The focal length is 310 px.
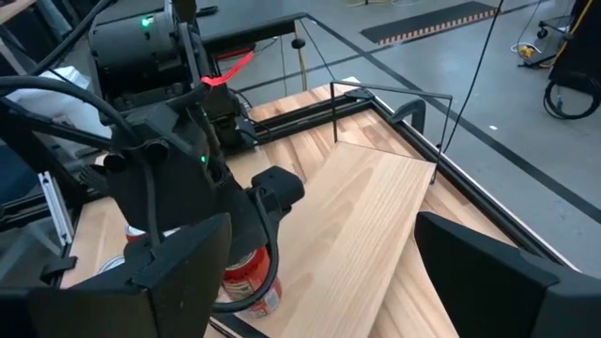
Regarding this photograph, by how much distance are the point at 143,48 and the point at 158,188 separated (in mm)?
104

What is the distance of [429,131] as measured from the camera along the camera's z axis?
1.950m

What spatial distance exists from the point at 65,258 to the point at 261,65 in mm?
2788

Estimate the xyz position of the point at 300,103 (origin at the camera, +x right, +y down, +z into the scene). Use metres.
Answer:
(0.006, -0.187, 0.853)

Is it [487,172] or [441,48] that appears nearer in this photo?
[487,172]

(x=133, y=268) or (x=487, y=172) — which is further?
(x=487, y=172)

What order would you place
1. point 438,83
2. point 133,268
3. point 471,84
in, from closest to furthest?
point 133,268 → point 471,84 → point 438,83

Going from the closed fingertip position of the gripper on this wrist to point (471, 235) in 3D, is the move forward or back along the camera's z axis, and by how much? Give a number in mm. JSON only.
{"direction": "back", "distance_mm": 25}

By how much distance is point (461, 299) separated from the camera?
0.274ft

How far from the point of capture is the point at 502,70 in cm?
236.2

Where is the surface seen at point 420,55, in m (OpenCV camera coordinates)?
(1.098, -1.040, 2.752)

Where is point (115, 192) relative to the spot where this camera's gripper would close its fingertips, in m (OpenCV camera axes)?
(-0.125, -0.005, 0.080)

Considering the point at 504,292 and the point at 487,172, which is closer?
the point at 504,292

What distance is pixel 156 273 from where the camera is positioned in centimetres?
6.4

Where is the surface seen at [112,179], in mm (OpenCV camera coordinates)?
(-114, 5, 186)

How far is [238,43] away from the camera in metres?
0.995

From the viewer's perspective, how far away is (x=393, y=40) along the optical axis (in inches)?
119.82

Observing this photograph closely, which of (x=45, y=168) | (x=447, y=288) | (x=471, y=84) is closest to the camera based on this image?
(x=447, y=288)

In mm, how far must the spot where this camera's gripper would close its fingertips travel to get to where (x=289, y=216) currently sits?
409

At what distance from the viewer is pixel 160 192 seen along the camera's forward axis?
0.195 m

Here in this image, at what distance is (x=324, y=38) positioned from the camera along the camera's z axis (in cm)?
334.0

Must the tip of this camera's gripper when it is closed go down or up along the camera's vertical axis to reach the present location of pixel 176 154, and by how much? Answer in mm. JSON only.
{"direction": "up", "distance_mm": 29}

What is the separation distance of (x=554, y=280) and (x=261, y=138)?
70.5 centimetres

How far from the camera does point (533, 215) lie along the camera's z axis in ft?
4.639

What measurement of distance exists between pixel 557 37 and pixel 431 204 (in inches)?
119.81

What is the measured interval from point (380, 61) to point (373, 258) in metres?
2.670

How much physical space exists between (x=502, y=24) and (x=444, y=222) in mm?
3746
